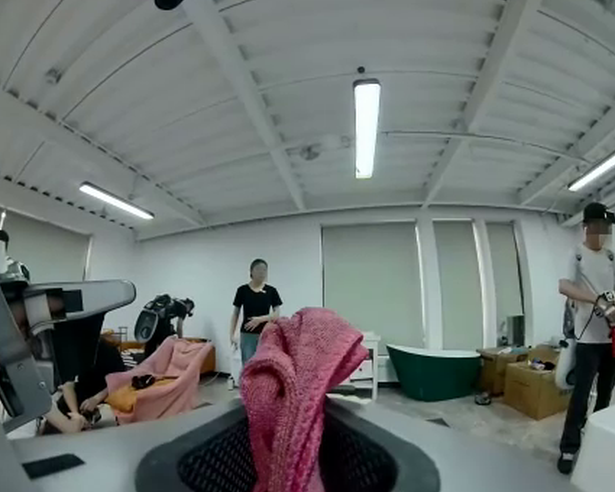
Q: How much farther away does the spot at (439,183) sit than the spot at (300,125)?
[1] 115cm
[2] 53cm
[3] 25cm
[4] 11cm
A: [2]
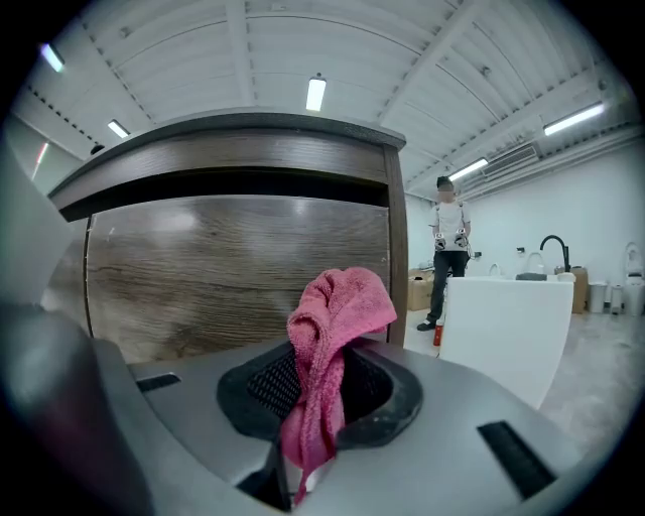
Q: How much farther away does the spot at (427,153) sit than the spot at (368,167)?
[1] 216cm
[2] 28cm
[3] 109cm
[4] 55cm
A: [1]
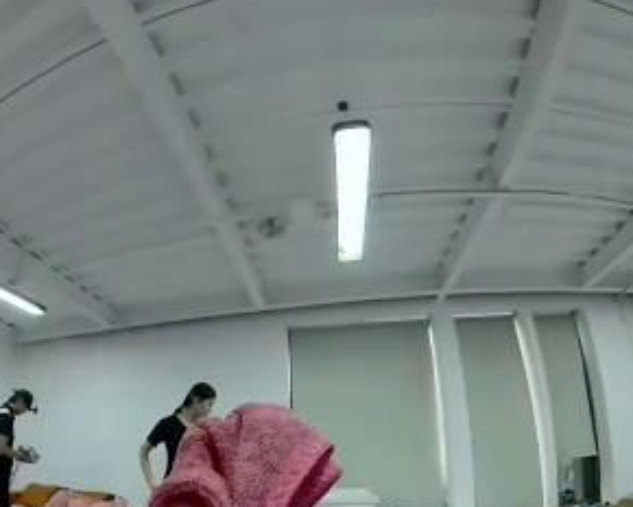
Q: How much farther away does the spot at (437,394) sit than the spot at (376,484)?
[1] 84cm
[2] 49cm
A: [2]
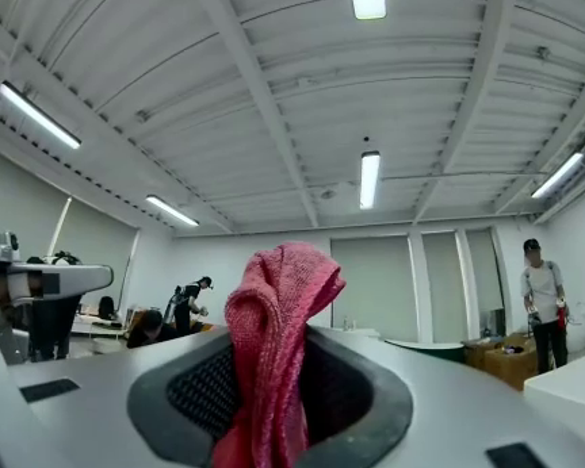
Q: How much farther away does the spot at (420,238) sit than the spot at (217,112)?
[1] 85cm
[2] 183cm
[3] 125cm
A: [2]
